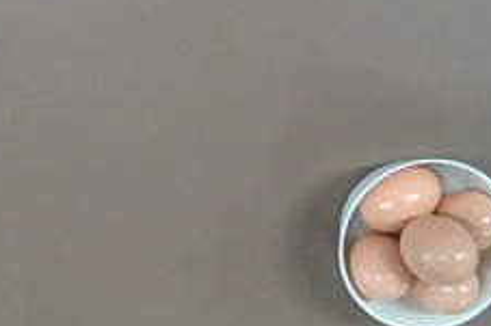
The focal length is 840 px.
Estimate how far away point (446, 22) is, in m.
0.569
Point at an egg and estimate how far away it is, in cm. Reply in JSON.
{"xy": [412, 193], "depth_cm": 54.8}
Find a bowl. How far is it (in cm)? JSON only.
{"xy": [459, 175], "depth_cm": 56.8}
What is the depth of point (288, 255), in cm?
59.4
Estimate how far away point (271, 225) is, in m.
0.591
